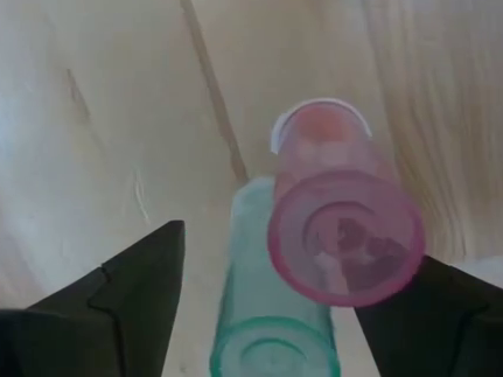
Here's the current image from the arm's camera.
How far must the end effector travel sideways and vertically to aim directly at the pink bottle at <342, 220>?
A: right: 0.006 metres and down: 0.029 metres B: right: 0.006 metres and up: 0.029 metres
B
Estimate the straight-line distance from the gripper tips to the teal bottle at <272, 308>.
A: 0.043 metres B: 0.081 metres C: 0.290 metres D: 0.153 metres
A
